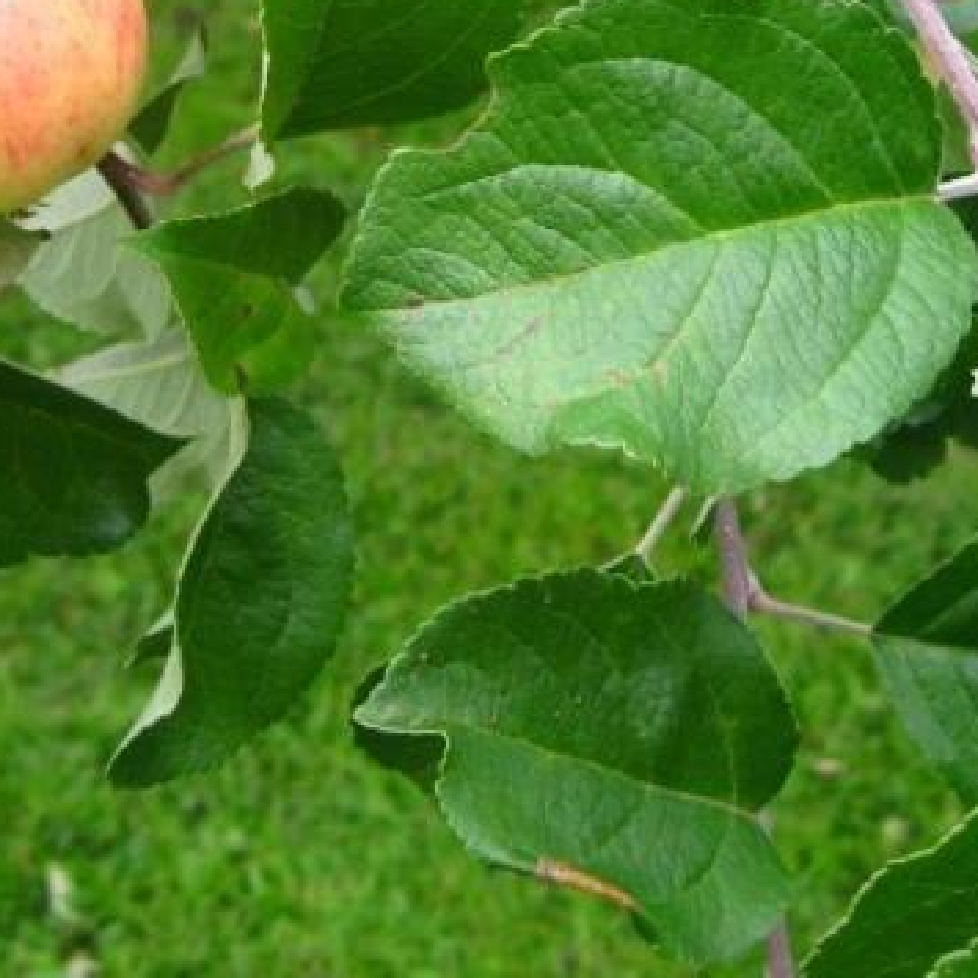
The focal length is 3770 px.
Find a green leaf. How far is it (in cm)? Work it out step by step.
Pixel: (679, 232)
Edge pixels: (345, 285), (940, 205)
Apparent size = sqrt((940 - 345)^2 + (285 - 205)^2) = 600 px
Real size: about 8.5 cm
Depth = focal length * real size / apparent size = 3770 * 8.5 / 600 = 53.4 cm
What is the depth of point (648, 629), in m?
0.59
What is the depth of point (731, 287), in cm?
53.6
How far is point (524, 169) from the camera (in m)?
0.53
